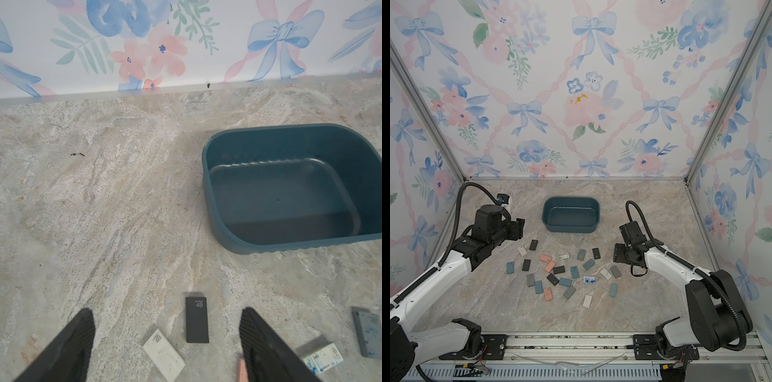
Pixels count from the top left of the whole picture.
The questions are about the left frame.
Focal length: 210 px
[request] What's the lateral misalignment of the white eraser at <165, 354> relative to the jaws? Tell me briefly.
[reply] 0.2 inches to the left.
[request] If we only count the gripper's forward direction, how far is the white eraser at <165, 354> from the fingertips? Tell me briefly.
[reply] 2.8 inches from the fingertips.
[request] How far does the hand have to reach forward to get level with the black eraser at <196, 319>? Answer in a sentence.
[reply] That'd be 3.8 inches.
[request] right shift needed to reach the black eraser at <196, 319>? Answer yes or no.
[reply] yes
